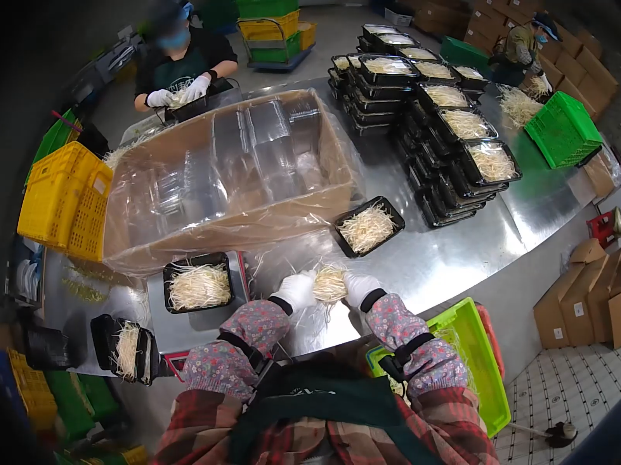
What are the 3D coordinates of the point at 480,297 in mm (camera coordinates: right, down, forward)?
(1234, 489, 1376)

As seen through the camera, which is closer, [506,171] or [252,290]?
[506,171]

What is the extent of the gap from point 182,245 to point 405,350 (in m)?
0.54

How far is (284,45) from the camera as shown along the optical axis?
1.90m

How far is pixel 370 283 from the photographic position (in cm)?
54.2

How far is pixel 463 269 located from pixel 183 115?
1142 mm

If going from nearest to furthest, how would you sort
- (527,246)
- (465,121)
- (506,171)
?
(506,171)
(465,121)
(527,246)

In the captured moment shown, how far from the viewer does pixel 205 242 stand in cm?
53.5

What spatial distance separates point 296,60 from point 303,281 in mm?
2735

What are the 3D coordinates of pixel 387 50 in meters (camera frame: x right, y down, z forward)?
(0.276, -0.700, 0.683)

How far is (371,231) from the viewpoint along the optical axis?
642 millimetres

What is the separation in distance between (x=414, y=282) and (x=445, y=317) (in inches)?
7.57

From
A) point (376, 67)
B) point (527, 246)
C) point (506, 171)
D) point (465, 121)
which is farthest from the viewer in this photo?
point (527, 246)

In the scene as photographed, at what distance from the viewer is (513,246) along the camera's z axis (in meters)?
0.65

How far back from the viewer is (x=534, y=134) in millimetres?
864

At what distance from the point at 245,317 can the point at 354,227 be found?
1.250ft

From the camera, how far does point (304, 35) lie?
85.06 inches

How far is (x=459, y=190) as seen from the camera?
0.53m

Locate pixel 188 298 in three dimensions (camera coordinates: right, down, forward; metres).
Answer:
(-0.282, 0.149, 0.480)

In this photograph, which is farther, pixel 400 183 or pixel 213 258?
pixel 400 183

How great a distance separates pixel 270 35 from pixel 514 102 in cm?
231.4

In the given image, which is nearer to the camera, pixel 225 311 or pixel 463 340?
pixel 225 311

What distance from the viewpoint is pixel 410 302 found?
0.60 meters
